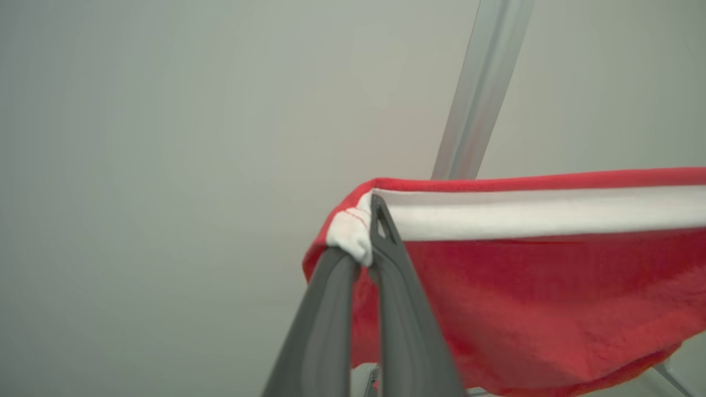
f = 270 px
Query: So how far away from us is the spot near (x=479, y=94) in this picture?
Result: 12.3 in
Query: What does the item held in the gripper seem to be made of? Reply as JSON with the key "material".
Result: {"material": "fabric"}
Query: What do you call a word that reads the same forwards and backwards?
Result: It's called a palindrome.
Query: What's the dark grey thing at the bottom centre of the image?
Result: The gripper's two fingers
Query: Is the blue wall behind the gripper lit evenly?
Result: The wall isn't blue, it's a pale grey-green.
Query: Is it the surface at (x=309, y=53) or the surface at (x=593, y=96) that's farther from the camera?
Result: The surface at (x=593, y=96)
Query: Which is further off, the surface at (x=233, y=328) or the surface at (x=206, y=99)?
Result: The surface at (x=233, y=328)
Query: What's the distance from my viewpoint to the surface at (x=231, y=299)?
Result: 14.2 in
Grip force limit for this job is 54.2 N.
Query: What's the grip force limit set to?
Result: 54.2 N
